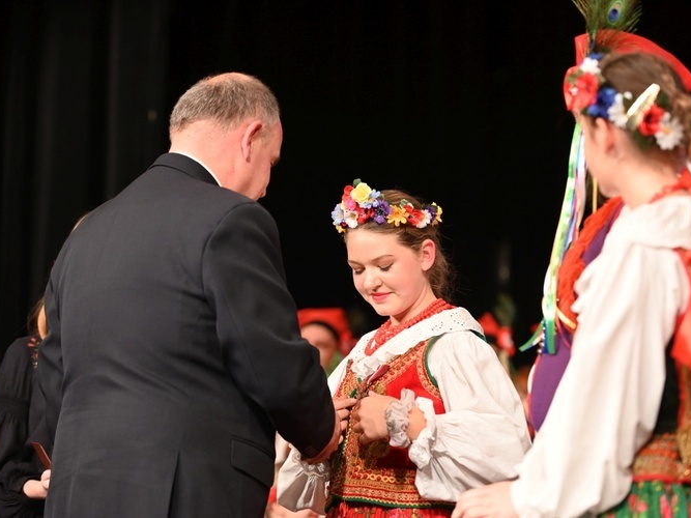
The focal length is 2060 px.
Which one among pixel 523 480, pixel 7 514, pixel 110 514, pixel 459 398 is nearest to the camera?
pixel 523 480

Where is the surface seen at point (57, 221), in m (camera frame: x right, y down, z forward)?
(-1.38, -0.18, 9.93)

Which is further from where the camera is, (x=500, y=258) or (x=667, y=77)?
(x=500, y=258)

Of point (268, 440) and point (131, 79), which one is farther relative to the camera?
point (131, 79)

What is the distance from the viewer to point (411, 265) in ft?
19.0

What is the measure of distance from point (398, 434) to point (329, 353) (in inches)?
188

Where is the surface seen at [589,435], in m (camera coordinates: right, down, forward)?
(0.37, 0.27, 3.14)

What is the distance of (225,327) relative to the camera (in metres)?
4.17

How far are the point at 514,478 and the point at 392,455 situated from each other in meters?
0.56

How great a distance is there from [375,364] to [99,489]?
1.52m

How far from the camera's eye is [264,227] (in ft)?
14.4

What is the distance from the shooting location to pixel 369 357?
5.61 m

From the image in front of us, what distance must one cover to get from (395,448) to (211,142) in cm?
98

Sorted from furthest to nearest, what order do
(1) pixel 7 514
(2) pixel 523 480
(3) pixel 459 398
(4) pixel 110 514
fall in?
(1) pixel 7 514
(3) pixel 459 398
(4) pixel 110 514
(2) pixel 523 480

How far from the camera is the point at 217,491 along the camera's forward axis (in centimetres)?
419

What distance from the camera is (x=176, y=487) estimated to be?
4131 millimetres

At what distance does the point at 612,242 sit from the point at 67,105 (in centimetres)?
689

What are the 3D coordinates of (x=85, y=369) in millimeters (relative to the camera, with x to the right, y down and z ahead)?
(-547, 232, 4348)

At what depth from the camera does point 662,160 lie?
11.2ft

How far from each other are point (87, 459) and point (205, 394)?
275 millimetres

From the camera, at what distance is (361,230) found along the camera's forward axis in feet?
19.4

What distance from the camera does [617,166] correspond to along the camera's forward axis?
3409mm
